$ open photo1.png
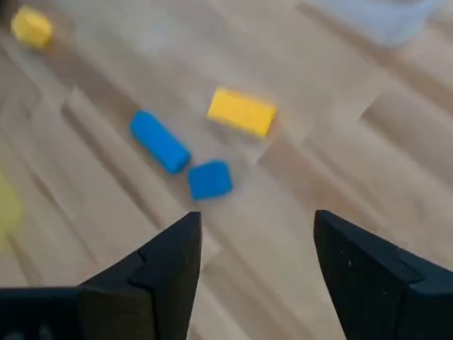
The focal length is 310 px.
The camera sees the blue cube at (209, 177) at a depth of 29 centimetres.
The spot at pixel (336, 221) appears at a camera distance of 10 centimetres.
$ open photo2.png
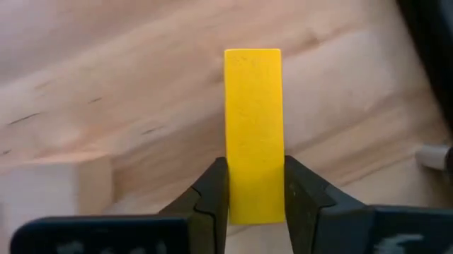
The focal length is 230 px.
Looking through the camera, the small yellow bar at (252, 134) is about 9 centimetres away.
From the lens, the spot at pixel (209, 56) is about 13 centimetres away.
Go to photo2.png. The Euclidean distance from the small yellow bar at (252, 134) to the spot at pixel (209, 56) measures 6 centimetres.
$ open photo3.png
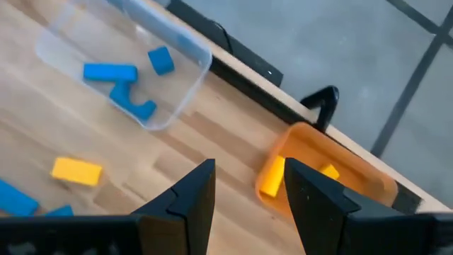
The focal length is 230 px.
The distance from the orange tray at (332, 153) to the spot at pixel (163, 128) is 28 centimetres.
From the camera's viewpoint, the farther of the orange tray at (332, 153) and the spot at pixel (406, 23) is the spot at pixel (406, 23).
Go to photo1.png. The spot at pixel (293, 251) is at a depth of 28 centimetres.
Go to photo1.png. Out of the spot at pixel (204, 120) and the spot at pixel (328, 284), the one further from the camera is the spot at pixel (204, 120).
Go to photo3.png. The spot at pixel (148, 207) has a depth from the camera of 6 centimetres.
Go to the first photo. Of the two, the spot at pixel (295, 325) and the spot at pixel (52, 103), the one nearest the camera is the spot at pixel (295, 325).
